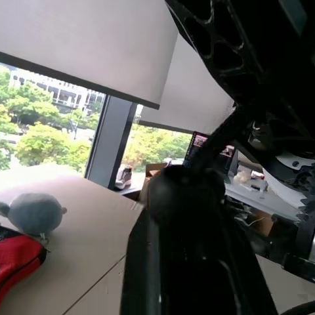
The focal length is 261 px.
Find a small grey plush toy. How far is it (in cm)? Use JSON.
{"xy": [33, 213], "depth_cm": 38.8}
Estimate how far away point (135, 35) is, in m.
0.873
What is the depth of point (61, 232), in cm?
43.8
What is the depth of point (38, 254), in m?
0.335
